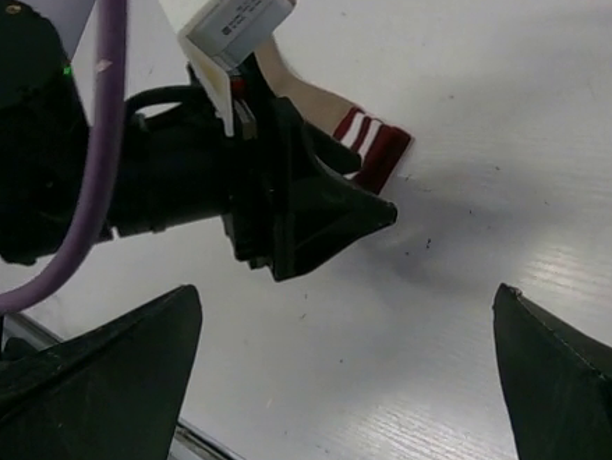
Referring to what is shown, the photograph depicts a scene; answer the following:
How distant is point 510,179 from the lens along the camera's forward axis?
0.32 meters

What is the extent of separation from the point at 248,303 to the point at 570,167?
256mm

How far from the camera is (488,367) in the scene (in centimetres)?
29.7

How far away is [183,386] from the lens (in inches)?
5.54

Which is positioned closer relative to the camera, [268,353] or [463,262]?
[463,262]

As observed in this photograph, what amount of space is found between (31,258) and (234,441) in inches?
8.60

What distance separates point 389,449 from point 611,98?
0.792 feet

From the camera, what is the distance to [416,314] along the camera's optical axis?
33.6cm

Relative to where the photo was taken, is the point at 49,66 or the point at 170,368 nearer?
the point at 170,368

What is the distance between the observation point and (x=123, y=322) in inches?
4.66

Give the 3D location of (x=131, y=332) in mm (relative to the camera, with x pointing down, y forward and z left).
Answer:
(20, 112, 34)

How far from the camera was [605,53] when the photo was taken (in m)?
0.30

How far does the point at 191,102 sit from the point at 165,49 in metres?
0.40

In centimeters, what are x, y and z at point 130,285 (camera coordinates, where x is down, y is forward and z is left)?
(5.4, 55.1, 16.9)

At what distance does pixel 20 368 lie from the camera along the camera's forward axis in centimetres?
9.5

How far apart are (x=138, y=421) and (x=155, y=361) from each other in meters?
0.01

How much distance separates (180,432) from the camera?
0.45 meters

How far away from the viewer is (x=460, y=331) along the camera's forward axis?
1.030 feet

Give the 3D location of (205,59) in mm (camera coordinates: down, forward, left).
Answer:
(-69, 226, 40)

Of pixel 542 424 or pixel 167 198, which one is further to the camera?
pixel 167 198

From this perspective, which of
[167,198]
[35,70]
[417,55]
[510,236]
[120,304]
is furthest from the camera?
[120,304]

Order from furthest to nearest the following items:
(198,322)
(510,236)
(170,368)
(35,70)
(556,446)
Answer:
(510,236), (35,70), (198,322), (170,368), (556,446)

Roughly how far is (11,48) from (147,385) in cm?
13.7
